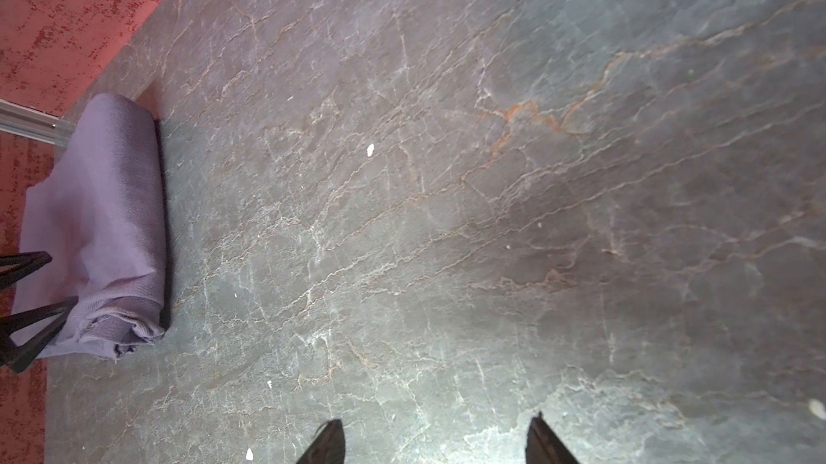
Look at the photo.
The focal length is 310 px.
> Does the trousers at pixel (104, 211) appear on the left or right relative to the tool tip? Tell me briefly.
The lateral correction needed for the trousers at pixel (104, 211) is to the left.
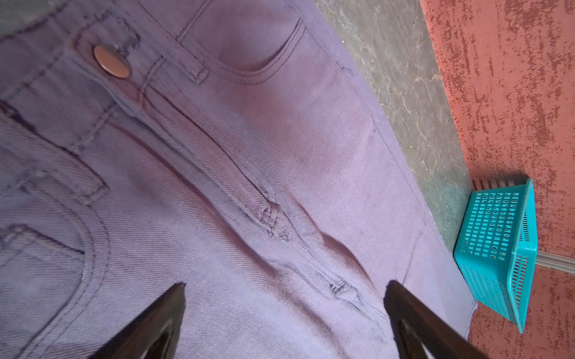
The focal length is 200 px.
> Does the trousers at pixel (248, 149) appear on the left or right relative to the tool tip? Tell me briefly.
The lateral correction needed for the trousers at pixel (248, 149) is to the left.
